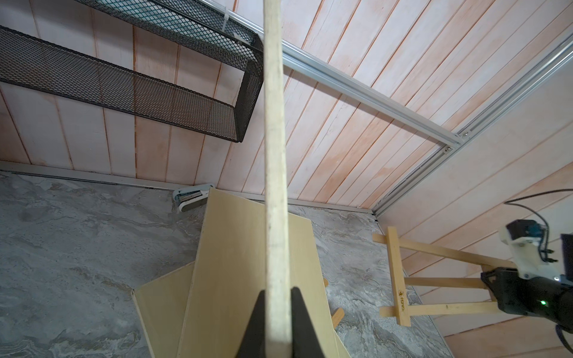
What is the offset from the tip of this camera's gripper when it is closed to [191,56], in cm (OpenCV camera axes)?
(-15.4, -25.5, 25.0)

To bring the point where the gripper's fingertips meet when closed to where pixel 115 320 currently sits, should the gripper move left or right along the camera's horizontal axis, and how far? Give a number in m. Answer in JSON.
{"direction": "left", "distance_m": 0.265}

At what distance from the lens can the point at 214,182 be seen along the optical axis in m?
0.559

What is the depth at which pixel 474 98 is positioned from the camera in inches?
23.10

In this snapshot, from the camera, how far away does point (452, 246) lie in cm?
66.5

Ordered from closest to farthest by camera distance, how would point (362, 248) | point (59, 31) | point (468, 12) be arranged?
point (59, 31) → point (468, 12) → point (362, 248)

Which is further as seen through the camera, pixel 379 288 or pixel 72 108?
pixel 379 288

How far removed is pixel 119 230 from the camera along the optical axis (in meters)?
0.403

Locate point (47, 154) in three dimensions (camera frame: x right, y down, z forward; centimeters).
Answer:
(-45.5, -5.3, 38.9)

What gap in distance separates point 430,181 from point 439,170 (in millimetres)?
43

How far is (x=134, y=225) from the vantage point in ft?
1.382

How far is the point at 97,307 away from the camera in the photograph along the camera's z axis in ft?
1.048

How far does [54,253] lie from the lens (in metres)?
0.338

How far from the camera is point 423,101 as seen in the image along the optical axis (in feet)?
1.819

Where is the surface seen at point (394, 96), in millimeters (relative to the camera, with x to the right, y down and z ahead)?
(291, -209, 519)

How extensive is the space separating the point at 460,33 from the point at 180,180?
0.729m

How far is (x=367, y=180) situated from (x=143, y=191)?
69.9 centimetres

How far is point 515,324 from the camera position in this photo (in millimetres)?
528

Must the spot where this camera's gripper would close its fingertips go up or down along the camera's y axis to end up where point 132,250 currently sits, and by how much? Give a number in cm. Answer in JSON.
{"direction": "down", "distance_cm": 7.2}

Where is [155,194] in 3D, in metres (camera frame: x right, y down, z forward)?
(-0.305, 0.024, 0.484)

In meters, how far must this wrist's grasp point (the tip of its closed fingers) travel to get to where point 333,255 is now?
0.553

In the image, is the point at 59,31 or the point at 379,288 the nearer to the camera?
the point at 59,31

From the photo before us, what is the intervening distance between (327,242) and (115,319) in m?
0.512

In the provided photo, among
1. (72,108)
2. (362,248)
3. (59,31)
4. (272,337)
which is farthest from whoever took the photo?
(362,248)

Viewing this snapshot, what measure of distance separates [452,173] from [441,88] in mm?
297

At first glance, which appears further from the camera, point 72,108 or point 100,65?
point 72,108

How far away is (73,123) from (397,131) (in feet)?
2.531
